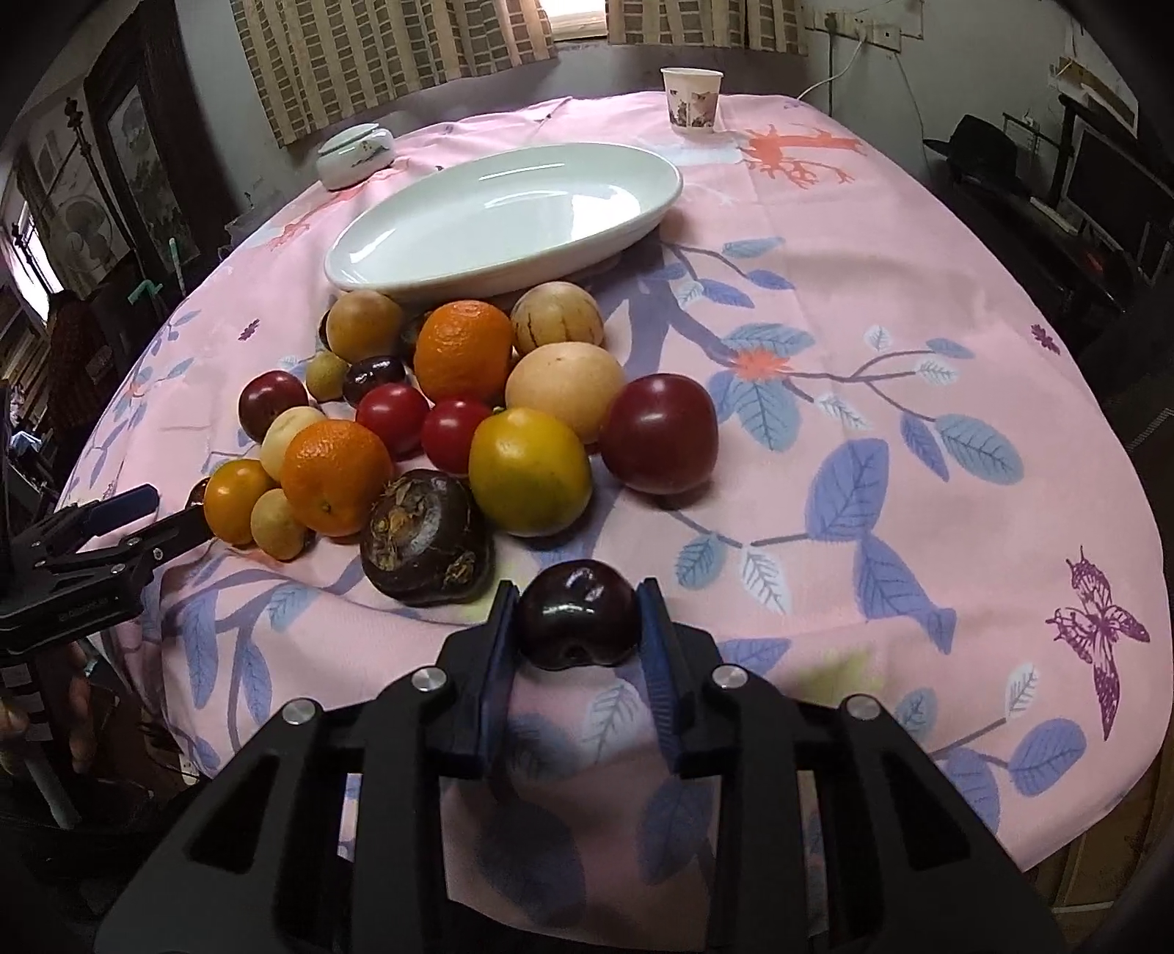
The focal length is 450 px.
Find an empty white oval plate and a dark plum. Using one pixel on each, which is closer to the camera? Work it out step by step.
Empty white oval plate: at (507, 213), depth ~ 30.2 cm
Dark plum: at (577, 613), depth ~ 10.6 cm
Depths: 10.6 < 30.2
Closer: dark plum
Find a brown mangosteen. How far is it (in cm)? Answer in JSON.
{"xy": [426, 547], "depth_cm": 13.0}
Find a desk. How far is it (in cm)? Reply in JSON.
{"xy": [918, 309], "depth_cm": 18.3}
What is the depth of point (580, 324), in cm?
18.1
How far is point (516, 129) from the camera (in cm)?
50.8
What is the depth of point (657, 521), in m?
0.150
